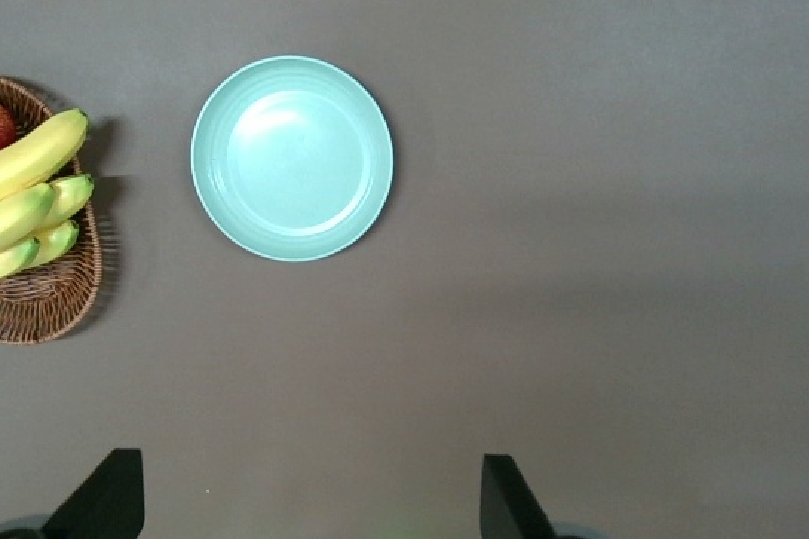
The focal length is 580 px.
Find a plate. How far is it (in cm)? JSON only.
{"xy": [291, 144], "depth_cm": 57.4}
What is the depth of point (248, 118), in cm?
56.9
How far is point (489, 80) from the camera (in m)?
0.56
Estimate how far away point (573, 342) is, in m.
0.62
